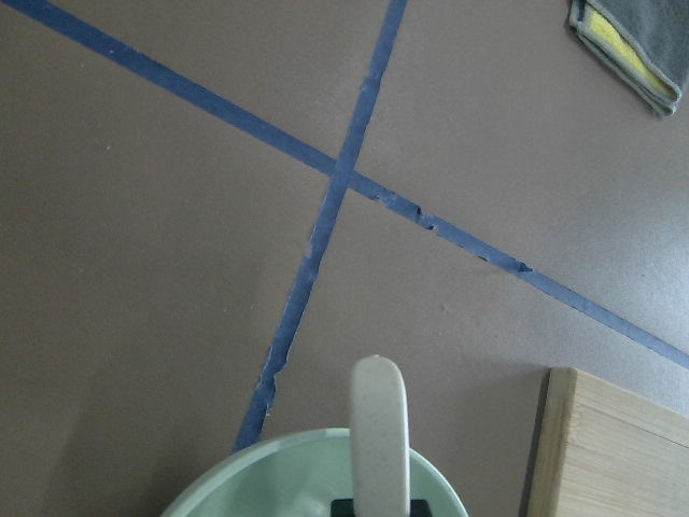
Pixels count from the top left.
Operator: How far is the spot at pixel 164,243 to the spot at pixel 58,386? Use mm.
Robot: About 65 millimeters, straight-line.
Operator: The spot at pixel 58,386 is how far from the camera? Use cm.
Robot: Maybe 18.3 centimeters.
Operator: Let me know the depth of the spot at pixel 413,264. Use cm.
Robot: 26.3 centimeters from the camera.
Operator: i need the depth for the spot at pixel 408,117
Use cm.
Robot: About 27.4 centimeters from the camera.
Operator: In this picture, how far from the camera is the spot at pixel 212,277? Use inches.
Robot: 8.4 inches, roughly.
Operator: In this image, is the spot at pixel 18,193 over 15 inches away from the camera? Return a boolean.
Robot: false
